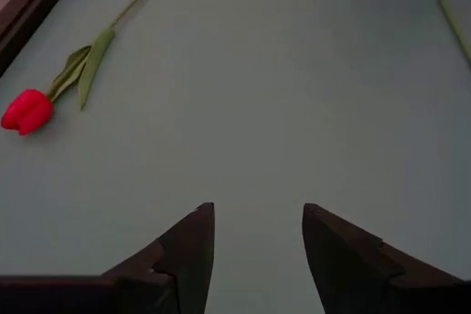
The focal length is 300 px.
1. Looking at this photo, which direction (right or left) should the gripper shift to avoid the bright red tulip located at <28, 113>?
right
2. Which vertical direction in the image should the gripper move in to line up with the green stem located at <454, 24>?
up
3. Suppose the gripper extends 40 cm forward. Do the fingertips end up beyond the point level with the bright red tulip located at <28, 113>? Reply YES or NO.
YES
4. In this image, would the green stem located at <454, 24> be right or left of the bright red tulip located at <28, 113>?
right
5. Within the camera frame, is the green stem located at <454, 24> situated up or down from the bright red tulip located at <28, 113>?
up
